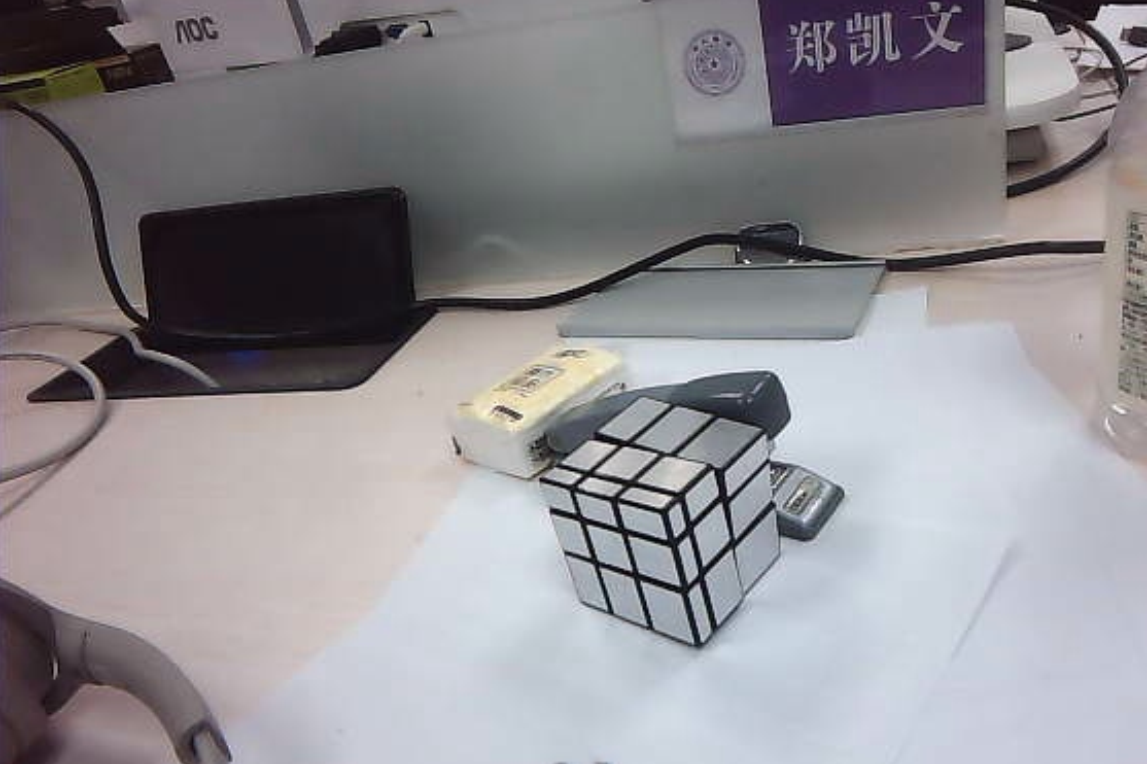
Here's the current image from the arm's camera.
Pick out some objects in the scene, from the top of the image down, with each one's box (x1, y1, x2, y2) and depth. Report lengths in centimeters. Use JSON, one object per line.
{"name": "white paper sheet", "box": [861, 286, 927, 336], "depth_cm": 50.9}
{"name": "yellow white eraser", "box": [449, 346, 626, 478], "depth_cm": 41.7}
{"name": "silver USB flash drive", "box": [770, 461, 844, 542], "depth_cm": 36.2}

